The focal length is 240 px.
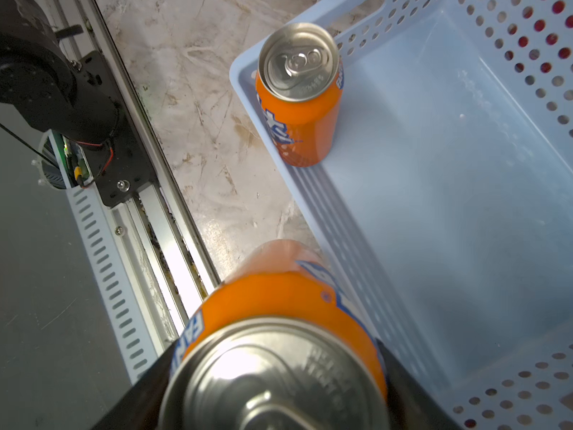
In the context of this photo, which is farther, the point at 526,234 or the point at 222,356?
the point at 526,234

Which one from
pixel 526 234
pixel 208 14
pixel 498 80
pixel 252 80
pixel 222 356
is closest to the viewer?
pixel 222 356

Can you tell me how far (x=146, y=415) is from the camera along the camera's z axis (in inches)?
2.50

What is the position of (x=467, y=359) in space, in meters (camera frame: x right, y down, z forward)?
(0.164, 0.122, 0.226)

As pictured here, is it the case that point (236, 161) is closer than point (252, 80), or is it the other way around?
point (252, 80)

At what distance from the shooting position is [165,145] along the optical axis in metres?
0.296

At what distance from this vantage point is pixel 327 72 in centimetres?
15.9

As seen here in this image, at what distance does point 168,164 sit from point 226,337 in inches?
11.06

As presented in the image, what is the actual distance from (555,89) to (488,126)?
0.050 meters

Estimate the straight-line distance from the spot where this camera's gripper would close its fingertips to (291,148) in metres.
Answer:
0.155

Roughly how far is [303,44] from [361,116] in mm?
126

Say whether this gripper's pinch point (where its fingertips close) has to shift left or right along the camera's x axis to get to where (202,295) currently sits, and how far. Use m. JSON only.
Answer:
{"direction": "left", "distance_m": 0.091}

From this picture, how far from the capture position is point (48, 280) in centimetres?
28.7

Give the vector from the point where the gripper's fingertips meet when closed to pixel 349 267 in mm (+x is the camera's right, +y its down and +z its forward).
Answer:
(67, 0, 154)

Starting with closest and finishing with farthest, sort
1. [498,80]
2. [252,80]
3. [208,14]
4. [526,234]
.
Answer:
[252,80] < [526,234] < [498,80] < [208,14]

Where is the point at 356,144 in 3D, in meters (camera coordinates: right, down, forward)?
(0.075, -0.072, 0.265)

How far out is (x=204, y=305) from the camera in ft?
0.228

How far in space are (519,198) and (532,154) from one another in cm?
4.3

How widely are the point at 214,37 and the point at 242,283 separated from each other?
0.342 meters

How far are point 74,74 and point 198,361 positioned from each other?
12.02 inches

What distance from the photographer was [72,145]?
0.302m

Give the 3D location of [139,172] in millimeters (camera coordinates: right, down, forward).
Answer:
(-177, -48, 284)

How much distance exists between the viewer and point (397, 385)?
0.072 metres

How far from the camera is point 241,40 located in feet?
0.993

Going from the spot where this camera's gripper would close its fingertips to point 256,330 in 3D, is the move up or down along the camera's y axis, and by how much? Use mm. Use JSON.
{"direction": "up", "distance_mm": 23}

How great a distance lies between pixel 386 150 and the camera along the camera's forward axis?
0.854 feet

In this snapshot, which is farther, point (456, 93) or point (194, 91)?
point (194, 91)
